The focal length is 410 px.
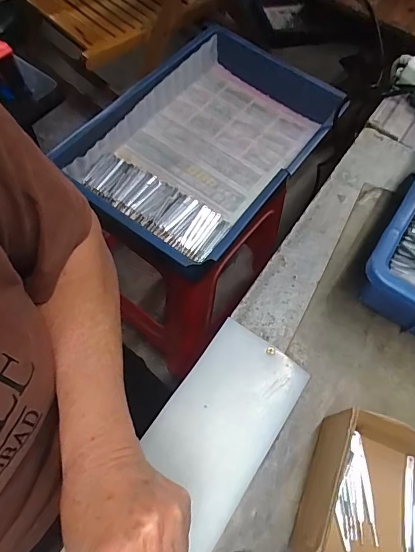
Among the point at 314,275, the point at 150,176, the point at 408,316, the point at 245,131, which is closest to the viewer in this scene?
the point at 408,316

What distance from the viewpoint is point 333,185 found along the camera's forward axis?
473 mm

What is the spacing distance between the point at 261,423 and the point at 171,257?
0.246 metres

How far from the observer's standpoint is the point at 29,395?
0.254 m

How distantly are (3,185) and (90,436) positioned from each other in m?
0.162

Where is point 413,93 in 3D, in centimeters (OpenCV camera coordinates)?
(24.9, -22.1, 50.1)

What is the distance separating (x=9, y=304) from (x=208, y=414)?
192 mm

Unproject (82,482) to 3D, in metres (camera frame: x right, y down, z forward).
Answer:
(-0.075, 0.124, 0.247)

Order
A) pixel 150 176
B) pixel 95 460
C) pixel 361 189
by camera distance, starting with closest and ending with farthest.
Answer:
pixel 95 460 → pixel 361 189 → pixel 150 176

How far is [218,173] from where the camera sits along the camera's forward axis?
0.665 meters

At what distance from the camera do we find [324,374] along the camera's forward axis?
0.386 meters

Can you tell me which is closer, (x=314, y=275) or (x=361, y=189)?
(x=314, y=275)

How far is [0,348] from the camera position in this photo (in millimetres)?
233

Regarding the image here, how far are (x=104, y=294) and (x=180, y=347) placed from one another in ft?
1.837

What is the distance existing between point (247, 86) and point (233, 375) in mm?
571

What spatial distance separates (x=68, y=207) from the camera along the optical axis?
0.970 ft

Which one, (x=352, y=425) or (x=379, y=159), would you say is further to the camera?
(x=379, y=159)

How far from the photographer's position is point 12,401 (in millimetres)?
244

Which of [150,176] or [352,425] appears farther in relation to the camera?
[150,176]

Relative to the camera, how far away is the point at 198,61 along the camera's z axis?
27.66 inches

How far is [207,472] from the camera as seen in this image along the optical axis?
1.091 feet

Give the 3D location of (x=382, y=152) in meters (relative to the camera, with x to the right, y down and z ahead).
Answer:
(0.212, -0.150, 0.500)

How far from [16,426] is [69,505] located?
0.057 m
